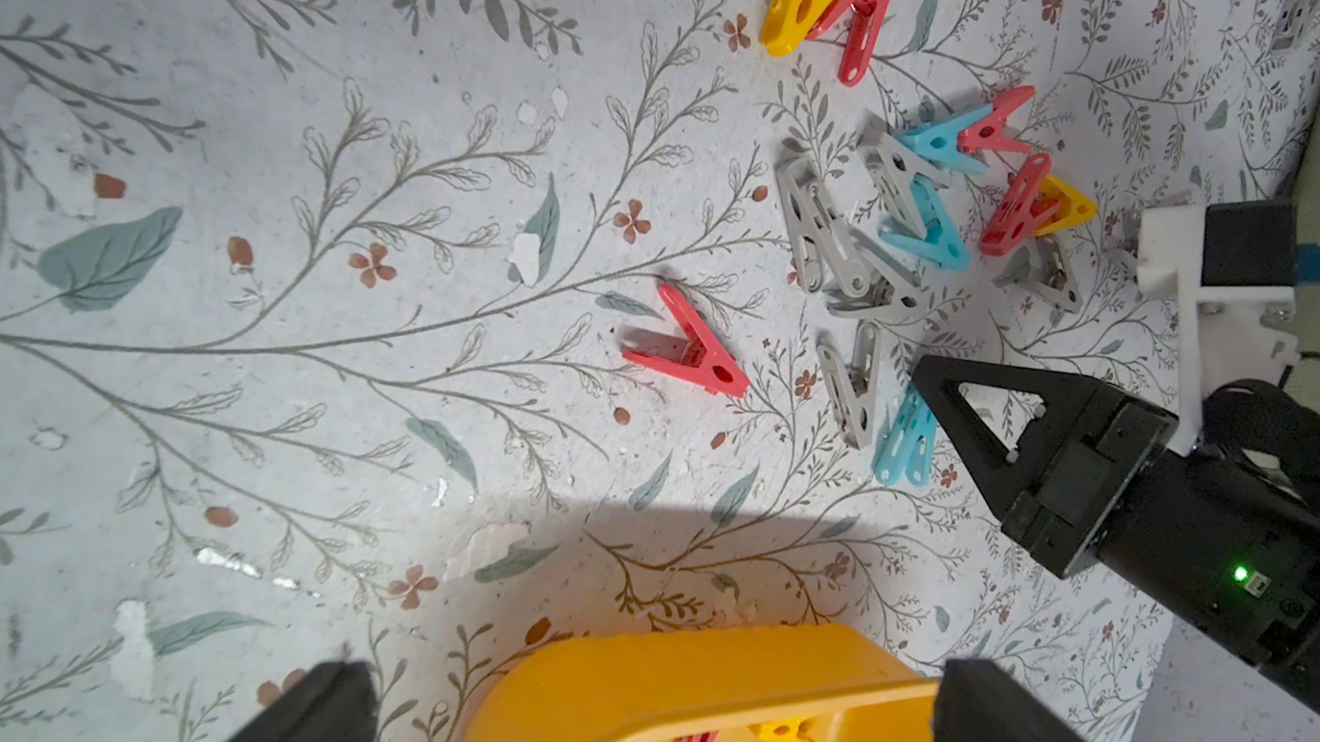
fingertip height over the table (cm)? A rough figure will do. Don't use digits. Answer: fourteen centimetres
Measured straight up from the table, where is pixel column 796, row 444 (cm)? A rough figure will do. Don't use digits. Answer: zero centimetres
